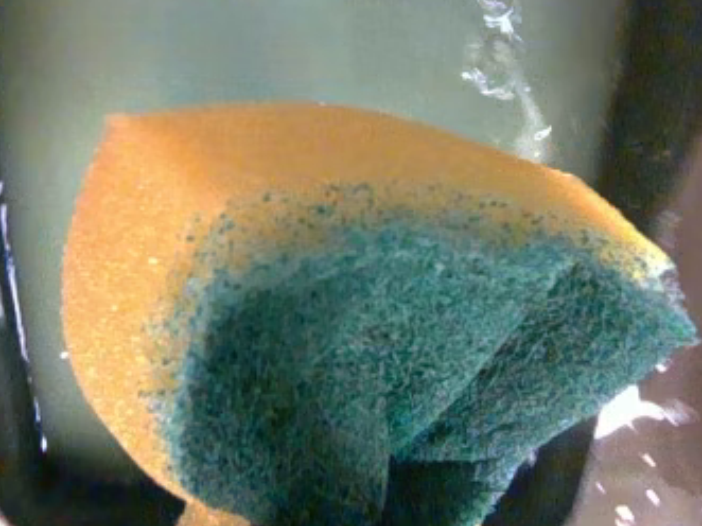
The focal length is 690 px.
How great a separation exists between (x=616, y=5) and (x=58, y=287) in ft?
0.601

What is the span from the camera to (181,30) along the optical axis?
185 millimetres

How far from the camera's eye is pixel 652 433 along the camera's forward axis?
0.265 metres

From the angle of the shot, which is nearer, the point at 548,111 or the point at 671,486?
the point at 548,111

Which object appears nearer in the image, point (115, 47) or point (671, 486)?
point (115, 47)

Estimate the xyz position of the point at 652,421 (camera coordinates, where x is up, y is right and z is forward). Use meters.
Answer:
(-0.060, 0.114, 0.262)

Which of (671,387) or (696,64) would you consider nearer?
(696,64)

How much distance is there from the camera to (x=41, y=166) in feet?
0.652

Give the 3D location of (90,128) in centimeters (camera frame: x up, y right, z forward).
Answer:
(3.8, -7.5, 19.5)

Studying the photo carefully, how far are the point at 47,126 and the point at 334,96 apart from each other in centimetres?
8.2

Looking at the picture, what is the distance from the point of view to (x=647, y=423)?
0.262 m

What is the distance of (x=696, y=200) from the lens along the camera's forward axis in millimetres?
222

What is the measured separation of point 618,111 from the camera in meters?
0.194

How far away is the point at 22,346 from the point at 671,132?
21.5 centimetres

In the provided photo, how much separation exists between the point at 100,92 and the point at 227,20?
0.041 metres

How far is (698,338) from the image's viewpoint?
24.6 cm

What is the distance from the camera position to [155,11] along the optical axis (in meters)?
0.183
